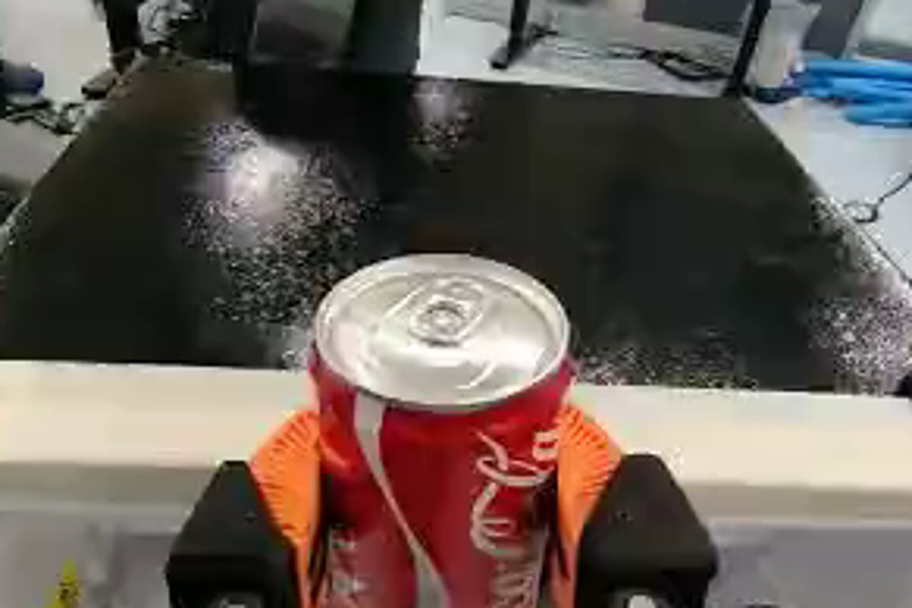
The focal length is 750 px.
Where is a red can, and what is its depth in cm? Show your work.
Position in the image: (440, 352)
Edge pixels: (324, 473), (550, 473)
Apparent span = 550 - 324 = 226 px
Actual span ≈ 4.8 cm
Distance from the camera = focal length * actual span / apparent span = 750 * 4.8 / 226 = 15.9 cm
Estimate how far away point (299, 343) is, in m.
0.31
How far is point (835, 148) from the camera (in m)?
2.66
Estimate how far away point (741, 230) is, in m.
0.42
